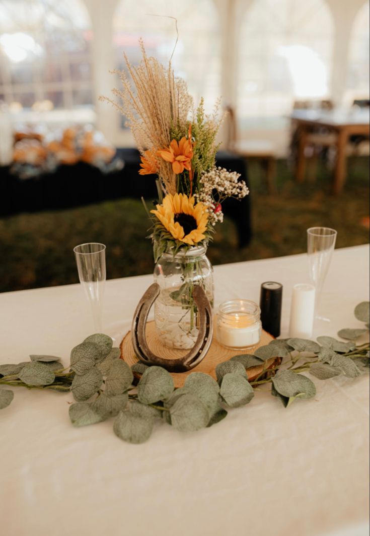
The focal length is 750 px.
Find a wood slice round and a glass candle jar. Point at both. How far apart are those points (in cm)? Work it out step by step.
Wood slice round: at (203, 366), depth ≈ 118.6 cm
Glass candle jar: at (239, 324), depth ≈ 122.3 cm
Gap in the image plane ≈ 8.7 cm
Depth gap = 122.3 − 118.6 = 3.7 cm
Total distance = √(gap in the image plane² + depth gap²) = √(8.7² + 3.7²) = 9.5 cm
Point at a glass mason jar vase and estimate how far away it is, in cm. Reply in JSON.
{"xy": [181, 295], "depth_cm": 119.5}
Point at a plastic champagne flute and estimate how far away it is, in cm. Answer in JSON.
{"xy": [320, 259], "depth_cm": 133.6}
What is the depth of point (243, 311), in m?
1.240
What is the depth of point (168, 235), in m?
1.131
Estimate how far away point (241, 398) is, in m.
1.090
